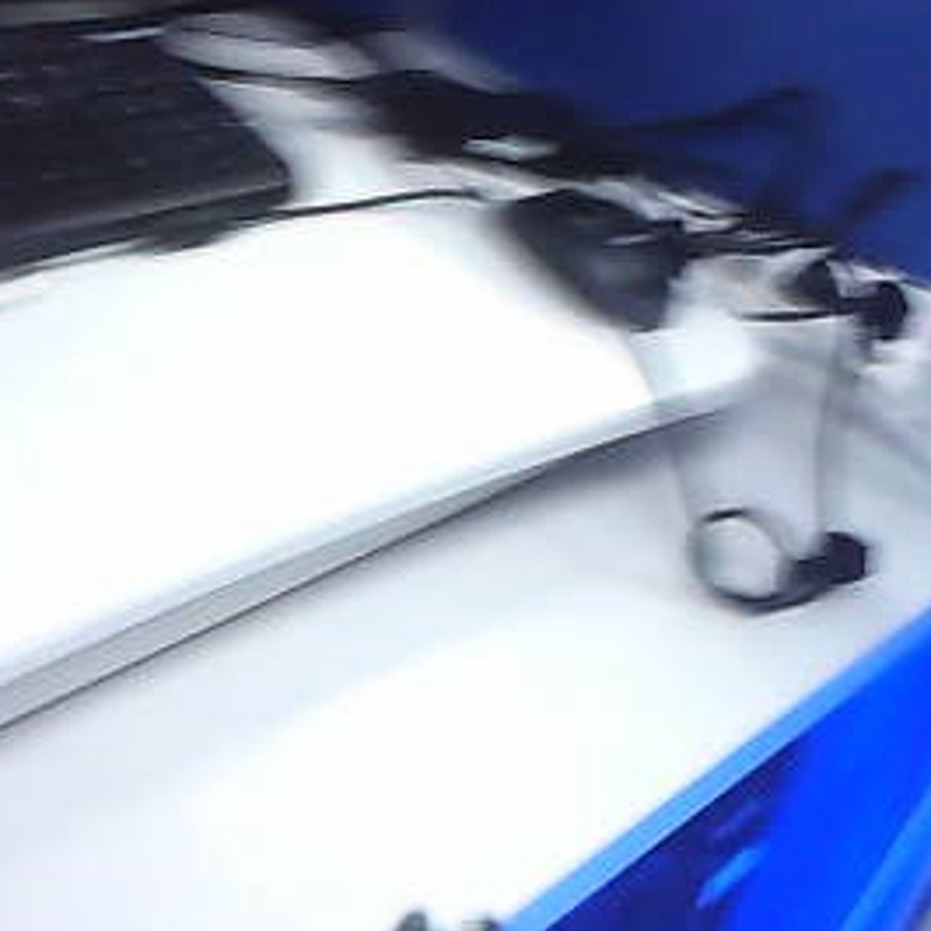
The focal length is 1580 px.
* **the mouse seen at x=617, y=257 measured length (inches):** 3
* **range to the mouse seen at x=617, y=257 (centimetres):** 72
